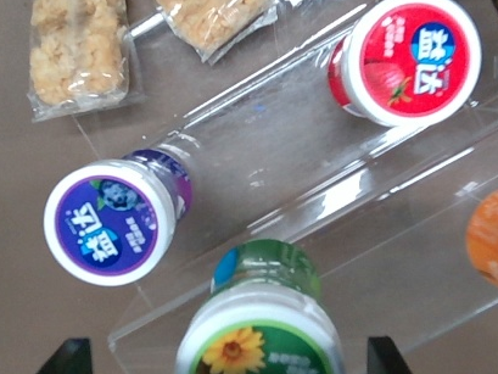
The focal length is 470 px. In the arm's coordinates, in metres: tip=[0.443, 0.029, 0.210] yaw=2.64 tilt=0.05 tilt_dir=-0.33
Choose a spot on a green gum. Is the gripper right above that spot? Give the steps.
Green gum: pixel (261, 369)
Going straight down, the gripper lands at: (234, 342)
Gap right in the image ≈ 0.009 m
Gap up in the image ≈ -0.005 m
Image right, in the arm's axes = (cos(yaw), sin(yaw)) = (cos(2.64), sin(2.64)) = (-0.877, 0.481)
Image up, in the arm's axes = (-sin(yaw), cos(yaw)) = (-0.481, -0.877)
Move = gap right × image right + gap up × image up = 0.009 × (-0.877, 0.481) + (-0.005) × (-0.481, -0.877) = (-0.005, 0.009) m
Goal = tip + move = (0.443, 0.029) + (-0.005, 0.009) = (0.438, 0.038) m
Distance to move = √((-0.005)² + 0.009²) = 0.010 m
Lined up (within 0.02 m)? 0.010 < 0.02, so yes
